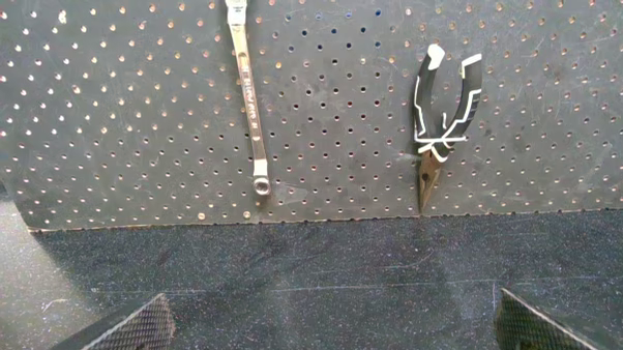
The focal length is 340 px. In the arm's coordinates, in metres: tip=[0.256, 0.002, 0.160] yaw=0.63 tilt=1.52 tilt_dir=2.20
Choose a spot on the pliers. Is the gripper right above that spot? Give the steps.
Pliers: at (472, 87)
Spot straight below the gripper: below the picture
Error right in the picture ≈ 0.106 m
Error up in the picture ≈ 0.218 m
Picture right, in the arm's axes = (cos(yaw), sin(yaw)) = (cos(0.63), sin(0.63)) = (0.808, 0.589)
Picture up, in the arm's axes = (-sin(yaw), cos(yaw)) = (-0.589, 0.808)
Move = error right × picture right + error up × picture up = 0.106 × (0.808, 0.589) + 0.218 × (-0.589, 0.808) = (-0.043, 0.239) m
Goal = tip + move = (0.256, 0.002) + (-0.043, 0.239) = (0.213, 0.241) m
Distance to move = √((-0.043)² + 0.239²) = 0.243 m
Lined up (within 0.02 m)? 0.243 ≥ 0.02, so no
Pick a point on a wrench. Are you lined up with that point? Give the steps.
Wrench: at (248, 98)
Spot straight below the gripper: below the picture
Error right in the picture ≈ -0.086 m
Error up in the picture ≈ 0.236 m
Picture right, in the arm's axes = (cos(yaw), sin(yaw)) = (cos(0.63), sin(0.63)) = (0.808, 0.589)
Picture up, in the arm's axes = (-sin(yaw), cos(yaw)) = (-0.589, 0.808)
Move = error right × picture right + error up × picture up = -0.086 × (0.808, 0.589) + 0.236 × (-0.589, 0.808) = (-0.208, 0.140) m
Goal = tip + move = (0.256, 0.002) + (-0.208, 0.140) = (0.048, 0.142) m
Distance to move = √((-0.208)² + 0.140²) = 0.251 m
Lined up (within 0.02 m)? 0.251 ≥ 0.02, so no
